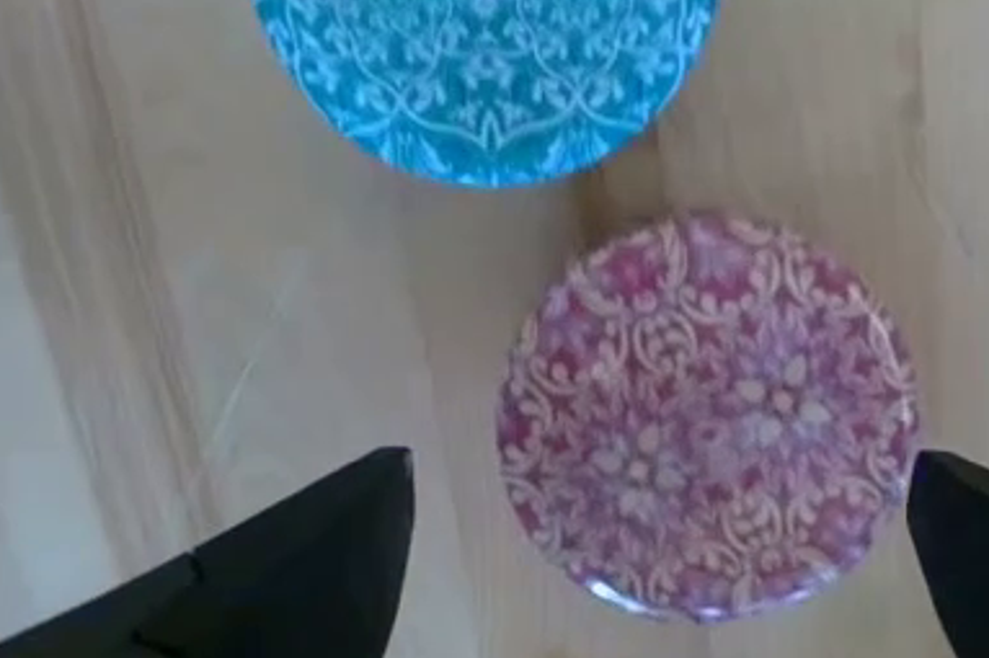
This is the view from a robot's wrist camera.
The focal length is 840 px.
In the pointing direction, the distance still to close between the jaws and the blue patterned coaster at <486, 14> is 1.5cm.
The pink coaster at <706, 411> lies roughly 1.2cm from the fingertips.
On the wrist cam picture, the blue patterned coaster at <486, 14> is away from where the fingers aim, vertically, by 5.8cm up.
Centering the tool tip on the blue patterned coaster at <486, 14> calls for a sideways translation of 2.4cm left.
